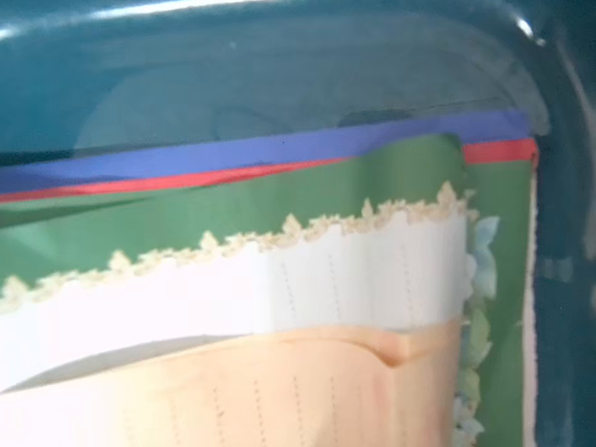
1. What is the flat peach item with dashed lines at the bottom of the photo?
It looks like a sheet of paper.
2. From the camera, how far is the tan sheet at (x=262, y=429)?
8.2cm or so.
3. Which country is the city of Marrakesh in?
Marrakesh is in Morocco.
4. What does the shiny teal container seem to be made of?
Smooth, glossy plastic
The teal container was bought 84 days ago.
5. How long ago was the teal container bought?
The teal container was bought 84 days ago.
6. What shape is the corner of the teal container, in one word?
Rounded
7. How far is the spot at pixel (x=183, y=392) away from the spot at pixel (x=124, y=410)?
Roughly 1.0cm in a straight line.
